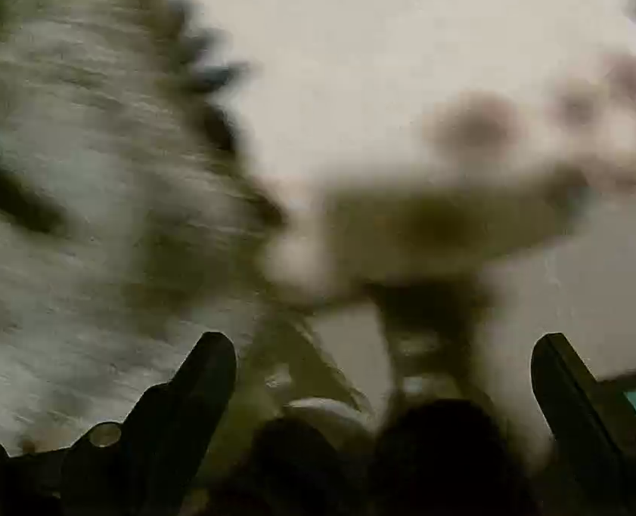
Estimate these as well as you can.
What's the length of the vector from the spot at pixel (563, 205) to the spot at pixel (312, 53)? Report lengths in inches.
about 4.2 inches

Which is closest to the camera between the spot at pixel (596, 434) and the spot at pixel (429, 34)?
the spot at pixel (596, 434)

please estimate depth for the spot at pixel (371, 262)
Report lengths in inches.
about 7.2 inches

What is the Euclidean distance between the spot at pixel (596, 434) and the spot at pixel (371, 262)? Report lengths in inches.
about 4.7 inches

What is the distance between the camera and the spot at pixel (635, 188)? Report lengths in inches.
about 5.6 inches

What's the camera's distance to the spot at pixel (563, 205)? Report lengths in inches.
about 6.0 inches

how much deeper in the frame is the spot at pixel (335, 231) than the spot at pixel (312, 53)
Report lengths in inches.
about 1.0 inches

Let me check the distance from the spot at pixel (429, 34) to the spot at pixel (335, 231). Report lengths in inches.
about 3.2 inches

